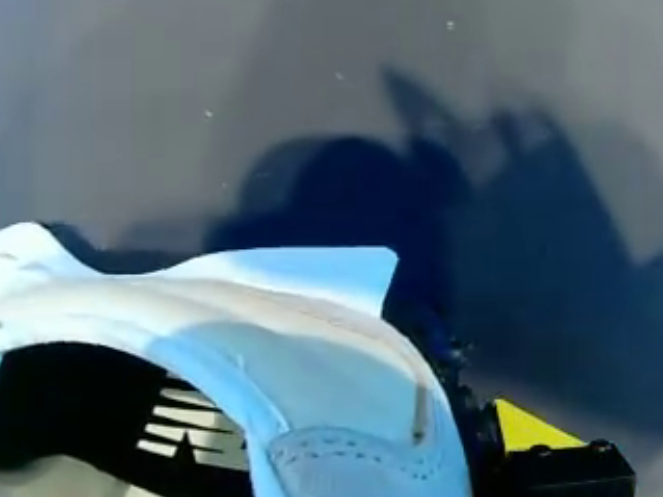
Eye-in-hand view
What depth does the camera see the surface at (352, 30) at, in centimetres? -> 16.6 cm.
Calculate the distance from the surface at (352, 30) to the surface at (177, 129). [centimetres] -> 8.4 cm.
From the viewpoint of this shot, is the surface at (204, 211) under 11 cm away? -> No.
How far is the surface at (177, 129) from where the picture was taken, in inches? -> 6.9 in.
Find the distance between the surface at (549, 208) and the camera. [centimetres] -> 15.8 cm.
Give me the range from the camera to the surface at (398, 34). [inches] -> 6.5 in.
